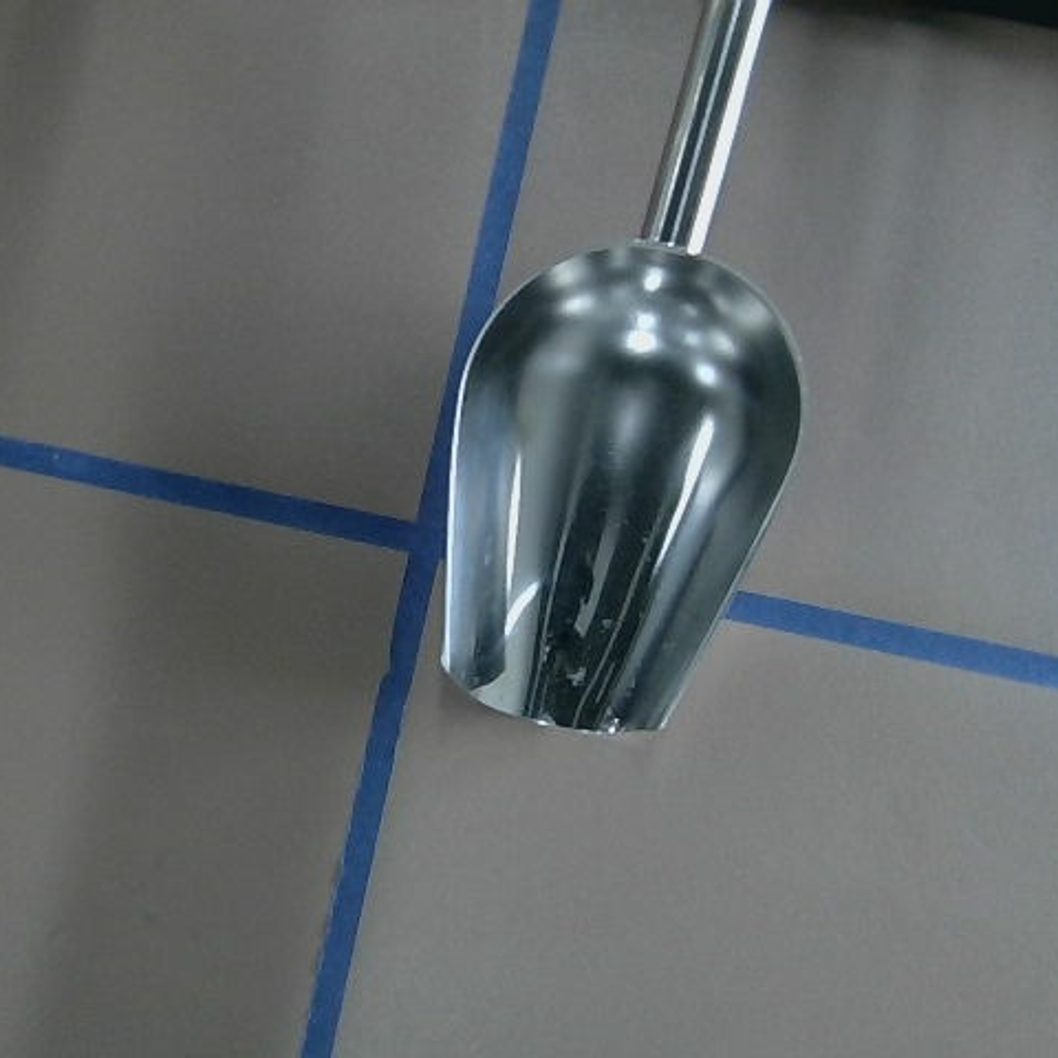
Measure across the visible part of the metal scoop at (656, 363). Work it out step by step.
Physical size ≈ 9.0 cm
Opposite edges: (479, 341), (798, 381)
Size in pixels = √((798 - 479)² + (381 - 341)²) = 321 px
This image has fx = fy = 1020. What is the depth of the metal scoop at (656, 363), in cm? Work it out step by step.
Distance from the camera = focal length × physical size / size in pixels = 1020 × 9.0 / 321 = 28.6 cm
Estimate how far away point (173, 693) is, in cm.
33.5
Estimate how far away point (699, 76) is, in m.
0.280
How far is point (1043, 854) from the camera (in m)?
0.320
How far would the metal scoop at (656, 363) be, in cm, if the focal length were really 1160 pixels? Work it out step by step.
Distance from the camera = focal length × physical size / size in pixels = 1160 × 9.0 / 321 = 32.5 cm
